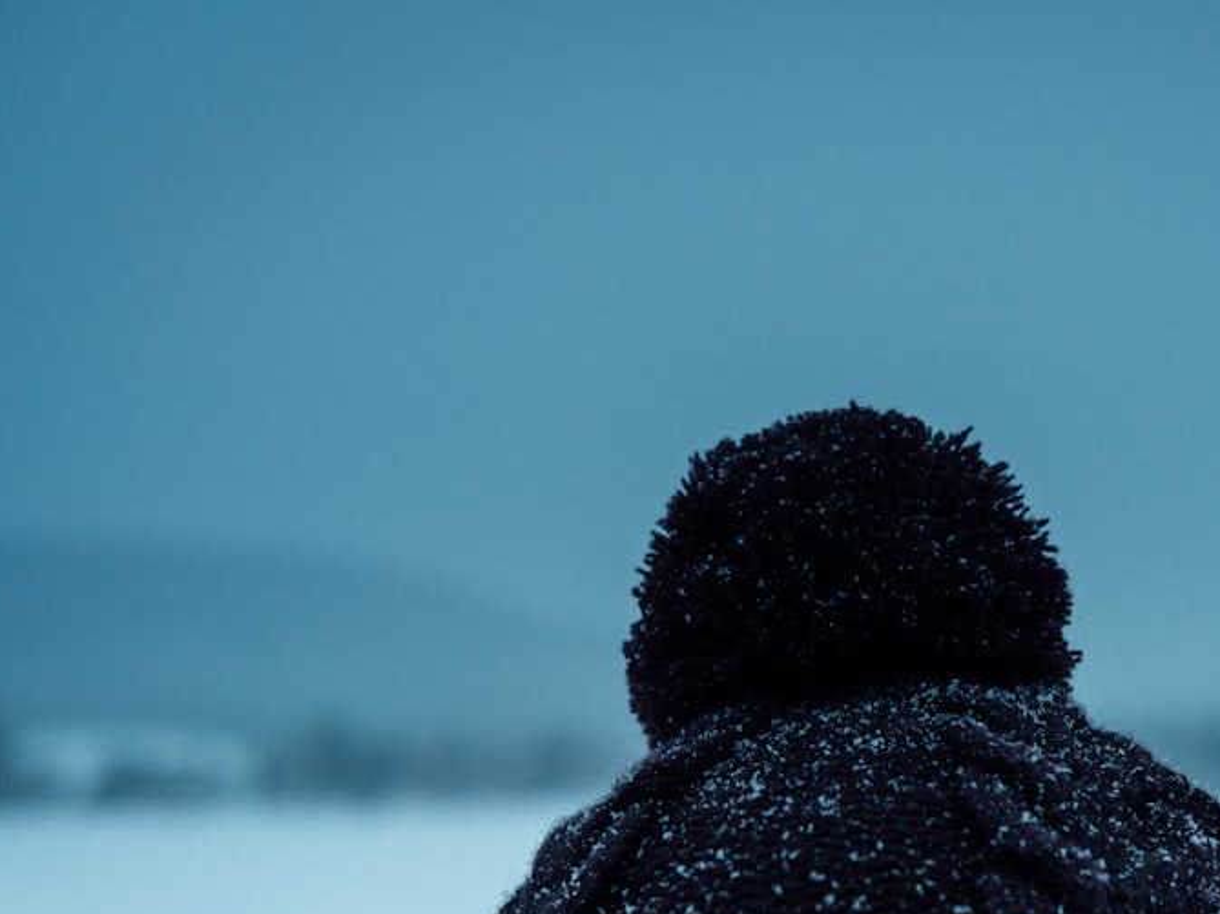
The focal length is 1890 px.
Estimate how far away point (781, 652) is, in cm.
46.7
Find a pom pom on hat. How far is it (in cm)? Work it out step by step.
Position in the image: (841, 573)
Edges: (641, 599), (1049, 544)
Size in the image = sqrt((1049 - 641)^2 + (599 - 544)^2) = 412 px
Real size ≈ 10.3 cm
Depth = focal length * real size / size in the image = 1890 * 10.3 / 412 = 47.2 cm
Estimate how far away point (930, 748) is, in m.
0.44
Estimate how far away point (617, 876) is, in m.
0.44
